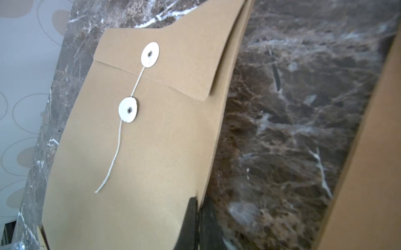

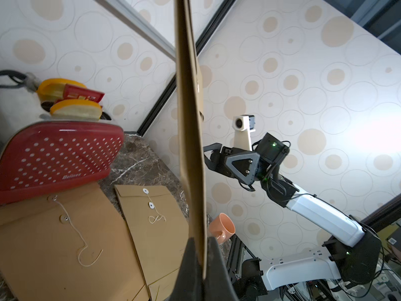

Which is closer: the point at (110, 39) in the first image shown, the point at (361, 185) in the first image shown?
point at (361, 185) in the first image shown
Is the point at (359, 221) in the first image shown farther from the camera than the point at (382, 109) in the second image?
no
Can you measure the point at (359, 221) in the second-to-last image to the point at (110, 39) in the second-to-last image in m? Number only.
0.274
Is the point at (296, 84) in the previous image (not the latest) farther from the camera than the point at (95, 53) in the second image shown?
no
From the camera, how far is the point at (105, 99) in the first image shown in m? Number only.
0.176
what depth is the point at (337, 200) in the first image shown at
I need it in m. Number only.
0.064
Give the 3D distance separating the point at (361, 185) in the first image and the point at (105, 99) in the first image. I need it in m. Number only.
0.229
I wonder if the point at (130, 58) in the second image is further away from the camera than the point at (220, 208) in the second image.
no
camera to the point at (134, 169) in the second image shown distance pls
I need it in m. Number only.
0.687
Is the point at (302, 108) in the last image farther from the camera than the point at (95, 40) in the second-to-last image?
yes
